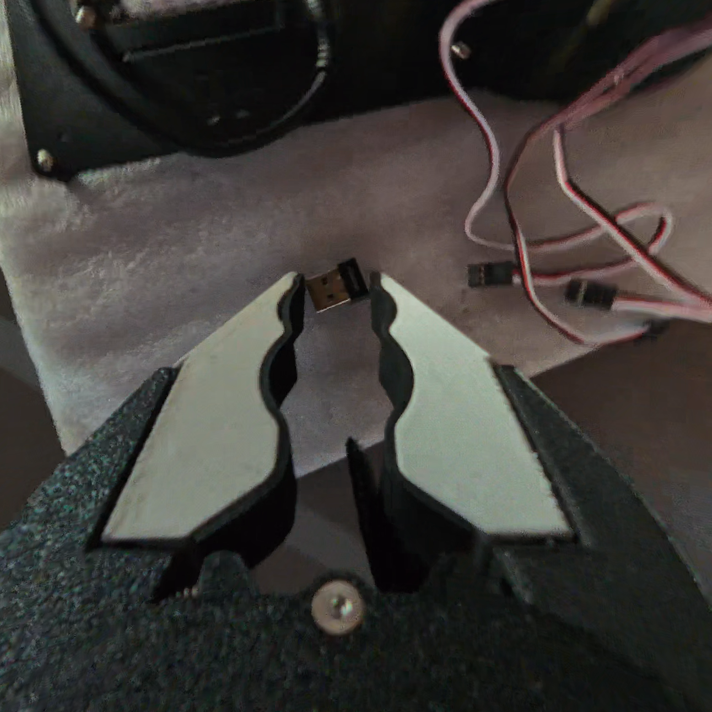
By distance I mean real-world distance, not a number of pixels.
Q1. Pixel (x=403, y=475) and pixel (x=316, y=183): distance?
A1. 5in

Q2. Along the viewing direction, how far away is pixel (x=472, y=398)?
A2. 3in

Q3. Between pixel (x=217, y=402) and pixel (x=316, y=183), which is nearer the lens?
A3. pixel (x=217, y=402)

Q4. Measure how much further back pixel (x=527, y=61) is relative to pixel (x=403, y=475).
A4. 3in

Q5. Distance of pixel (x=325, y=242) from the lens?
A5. 6in

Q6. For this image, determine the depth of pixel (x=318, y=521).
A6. 6in

